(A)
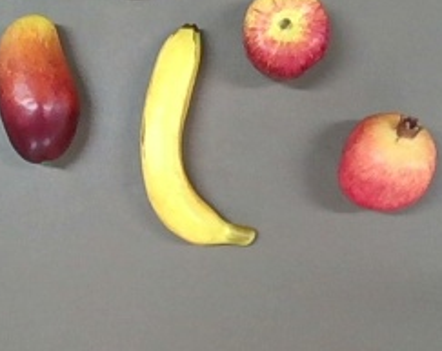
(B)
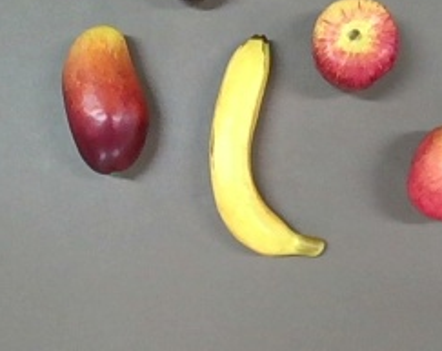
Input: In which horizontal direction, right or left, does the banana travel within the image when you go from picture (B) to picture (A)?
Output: Left.
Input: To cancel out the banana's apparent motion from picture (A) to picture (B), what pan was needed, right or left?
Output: Right.
